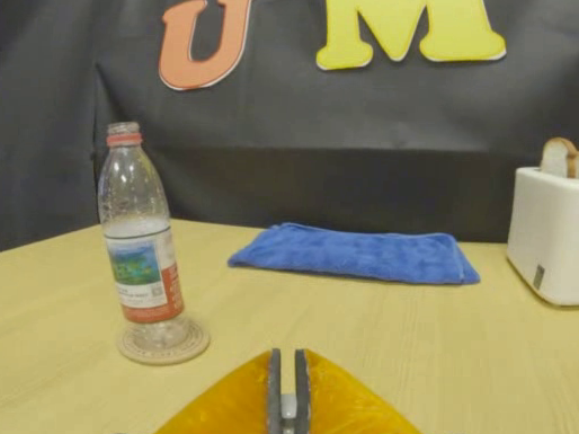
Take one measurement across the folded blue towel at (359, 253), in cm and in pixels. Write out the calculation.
Real size ≈ 35.5 cm
Opposite edges: (243, 246), (469, 261)
Apparent size = √((469 - 243)² + (261 - 246)²) = 226 px
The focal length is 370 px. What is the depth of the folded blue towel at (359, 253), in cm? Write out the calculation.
Distance = focal length · real size / apparent size = 370 · 35.5 / 226 = 58.1 cm
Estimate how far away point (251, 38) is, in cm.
77.8
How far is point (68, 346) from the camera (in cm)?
30.6
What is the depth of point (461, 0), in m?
0.499
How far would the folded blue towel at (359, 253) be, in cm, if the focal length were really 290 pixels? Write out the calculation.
Distance = focal length · real size / apparent size = 290 · 35.5 / 226 = 45.6 cm
